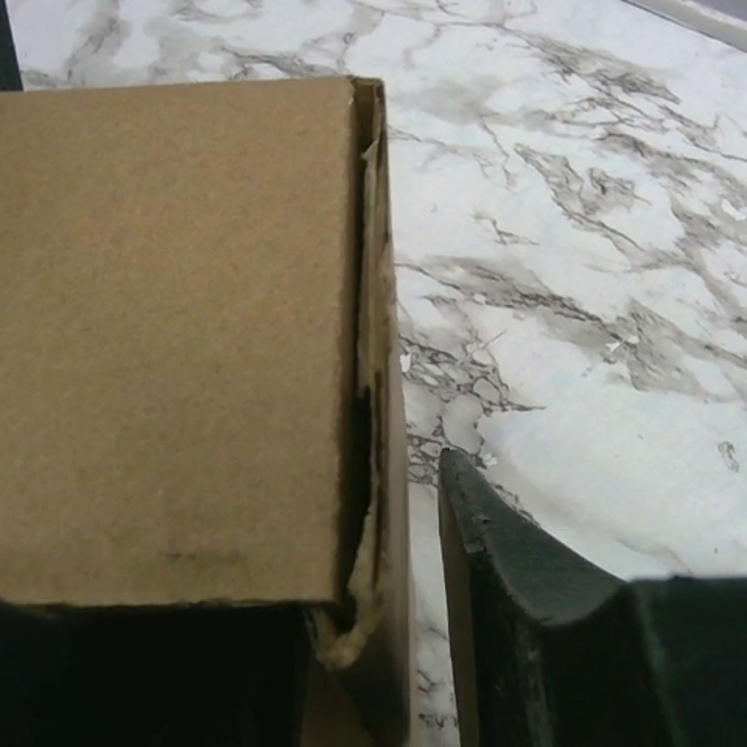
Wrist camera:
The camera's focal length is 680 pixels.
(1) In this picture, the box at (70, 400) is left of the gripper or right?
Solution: With respect to the fingers, the box at (70, 400) is located on the left.
